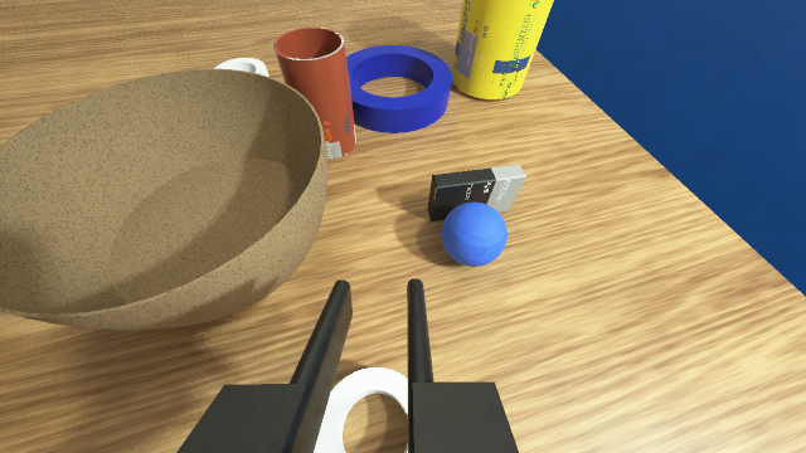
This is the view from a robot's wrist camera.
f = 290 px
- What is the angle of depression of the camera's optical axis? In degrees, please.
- 56°
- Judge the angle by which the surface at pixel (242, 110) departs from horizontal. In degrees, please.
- 78°
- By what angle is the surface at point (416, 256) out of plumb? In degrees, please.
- 90°
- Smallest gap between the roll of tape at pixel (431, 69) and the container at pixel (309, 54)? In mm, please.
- 9 mm
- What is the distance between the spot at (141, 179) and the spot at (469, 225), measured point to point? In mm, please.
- 231 mm
